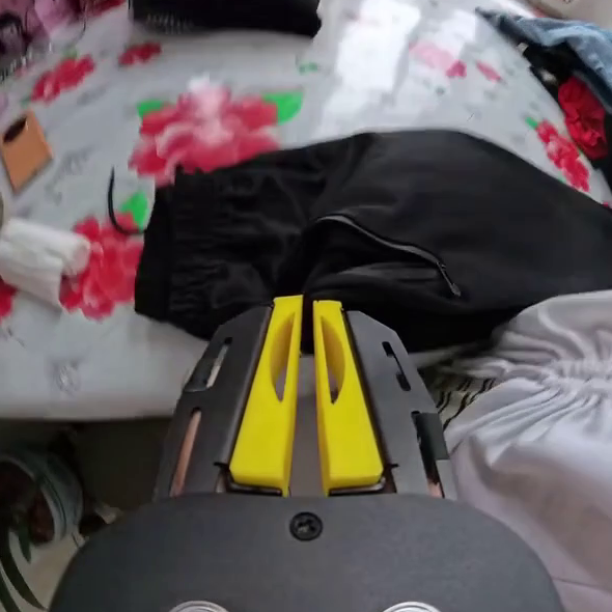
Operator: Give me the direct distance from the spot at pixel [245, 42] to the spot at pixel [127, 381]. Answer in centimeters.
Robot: About 55.5 cm.
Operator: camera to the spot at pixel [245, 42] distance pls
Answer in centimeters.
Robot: About 38.0 cm.
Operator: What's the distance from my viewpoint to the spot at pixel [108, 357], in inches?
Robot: About 10.2 in.
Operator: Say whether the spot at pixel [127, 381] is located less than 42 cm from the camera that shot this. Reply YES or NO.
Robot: YES.
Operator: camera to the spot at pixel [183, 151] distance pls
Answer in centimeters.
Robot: About 31.9 cm.
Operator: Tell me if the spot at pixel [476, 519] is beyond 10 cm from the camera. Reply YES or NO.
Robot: NO.
